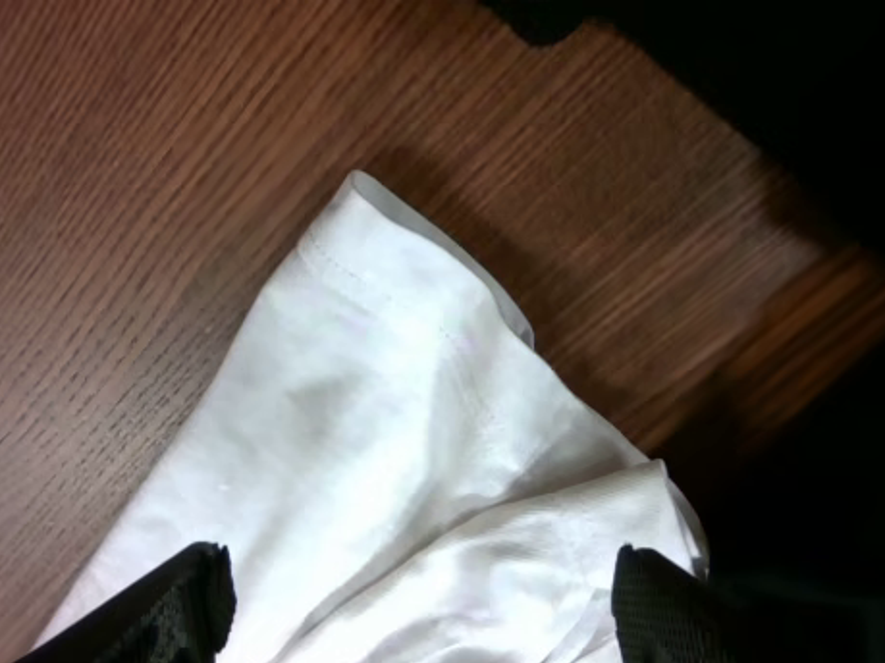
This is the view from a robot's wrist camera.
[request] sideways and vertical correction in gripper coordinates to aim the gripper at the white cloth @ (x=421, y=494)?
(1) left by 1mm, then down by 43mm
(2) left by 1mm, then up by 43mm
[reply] 1
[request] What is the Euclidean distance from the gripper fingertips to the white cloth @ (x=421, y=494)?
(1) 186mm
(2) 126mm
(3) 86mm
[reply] 3
